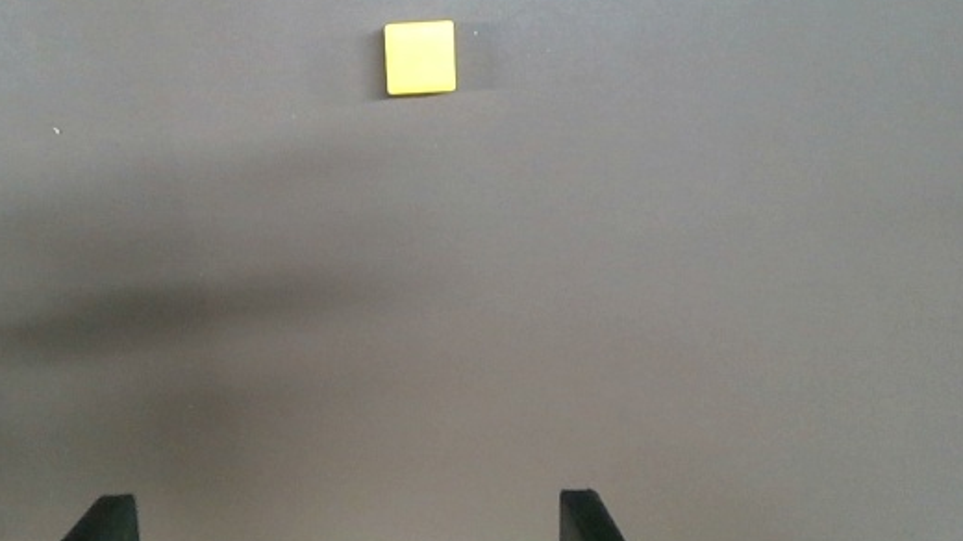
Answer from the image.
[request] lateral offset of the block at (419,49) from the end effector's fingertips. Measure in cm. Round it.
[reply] right 3 cm
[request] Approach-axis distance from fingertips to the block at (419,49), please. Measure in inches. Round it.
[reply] about 15 in
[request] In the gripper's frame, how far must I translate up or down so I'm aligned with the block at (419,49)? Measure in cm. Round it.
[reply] up 16 cm
